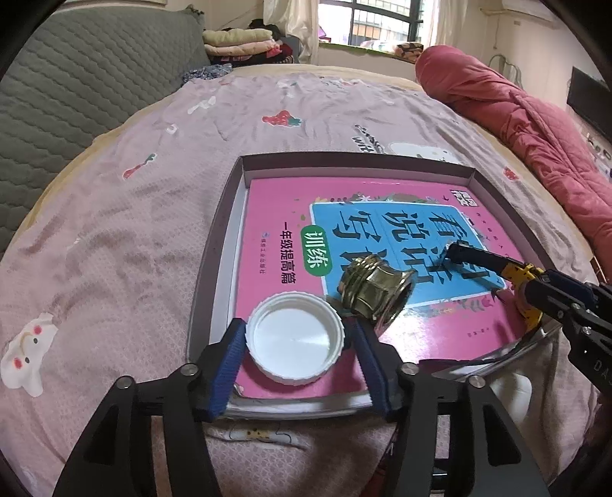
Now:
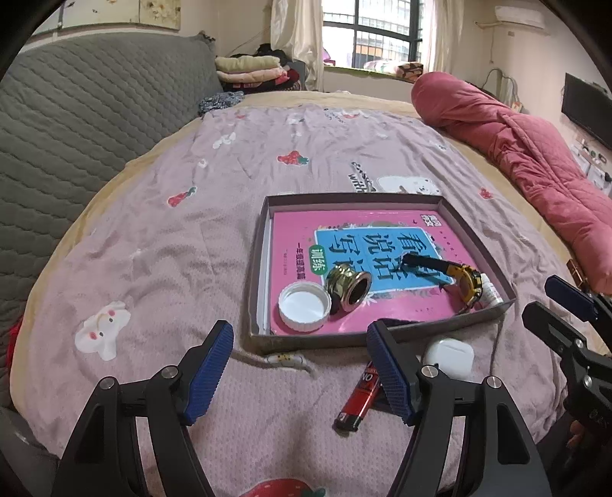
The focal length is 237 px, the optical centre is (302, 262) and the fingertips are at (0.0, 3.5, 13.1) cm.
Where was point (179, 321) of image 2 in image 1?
[103, 352]
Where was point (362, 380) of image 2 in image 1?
[384, 454]
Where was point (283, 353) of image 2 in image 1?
[256, 429]
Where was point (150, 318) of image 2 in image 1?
[72, 344]
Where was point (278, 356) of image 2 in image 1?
[248, 432]
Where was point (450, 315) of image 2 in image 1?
[512, 340]
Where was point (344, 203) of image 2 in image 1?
[350, 167]
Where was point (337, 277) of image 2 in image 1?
[362, 280]
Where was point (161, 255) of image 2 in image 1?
[94, 247]
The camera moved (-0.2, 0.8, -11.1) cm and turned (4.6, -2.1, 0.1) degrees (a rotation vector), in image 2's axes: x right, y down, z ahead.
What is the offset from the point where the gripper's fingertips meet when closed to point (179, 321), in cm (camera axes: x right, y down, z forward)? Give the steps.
Same point in image 1: (103, 352)
Lens distortion: too large to triangulate
Depth: about 21.5 cm
Right of the camera: about -12.6 cm
Down from the camera: about 6.1 cm
Offset = (right, down, depth) - fingertips = (-12.6, 6.1, 21.5) - (0.0, 3.5, 13.1) = (-12.6, 2.6, 8.4) cm
Would the fingertips close on that exact spot? no
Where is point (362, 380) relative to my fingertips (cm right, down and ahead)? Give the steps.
Same point in image 1: (384, 454)
Lens distortion: too large to triangulate
Depth: about 19.1 cm
Right of the camera: about 5.5 cm
Down from the camera: about 10.8 cm
Offset = (right, down, depth) - fingertips = (5.5, 10.8, 19.1) - (0.0, 3.5, 13.1) = (5.5, 7.3, 6.0) cm
Would the fingertips close on that exact spot? no
